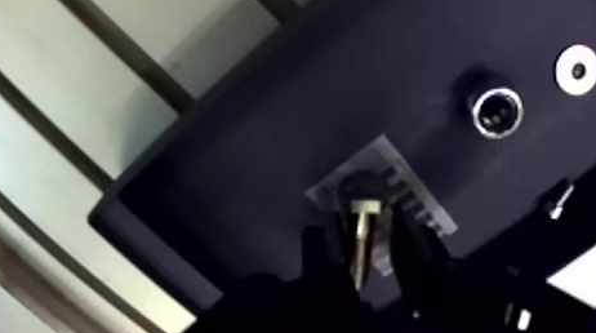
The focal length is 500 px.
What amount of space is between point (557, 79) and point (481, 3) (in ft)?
0.128

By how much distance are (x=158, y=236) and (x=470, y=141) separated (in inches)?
4.49

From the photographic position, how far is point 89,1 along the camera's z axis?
0.536 ft

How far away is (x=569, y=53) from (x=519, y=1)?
0.086ft

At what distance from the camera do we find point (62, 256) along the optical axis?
8.33 inches

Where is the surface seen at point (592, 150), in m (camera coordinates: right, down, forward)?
(0.112, -0.007, 0.165)

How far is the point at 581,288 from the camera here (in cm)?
20.1

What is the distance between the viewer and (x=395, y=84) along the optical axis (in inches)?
6.29

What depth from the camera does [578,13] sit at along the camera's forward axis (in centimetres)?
14.4

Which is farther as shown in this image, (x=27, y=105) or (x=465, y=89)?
(x=27, y=105)

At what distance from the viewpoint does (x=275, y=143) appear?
0.171m

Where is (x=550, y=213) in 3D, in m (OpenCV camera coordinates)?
(0.097, 0.017, 0.172)

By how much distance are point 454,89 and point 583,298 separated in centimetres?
13.0

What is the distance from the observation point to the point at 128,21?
0.525 feet

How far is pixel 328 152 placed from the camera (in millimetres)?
172

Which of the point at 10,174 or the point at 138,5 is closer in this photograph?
the point at 138,5

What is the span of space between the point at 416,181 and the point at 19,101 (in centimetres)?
16.0

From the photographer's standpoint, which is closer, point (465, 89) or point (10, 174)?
point (465, 89)

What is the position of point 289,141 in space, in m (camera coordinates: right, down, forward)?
(-0.003, -0.009, 0.171)

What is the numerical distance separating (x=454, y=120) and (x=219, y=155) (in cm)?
8.3

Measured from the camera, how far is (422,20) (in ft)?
0.493
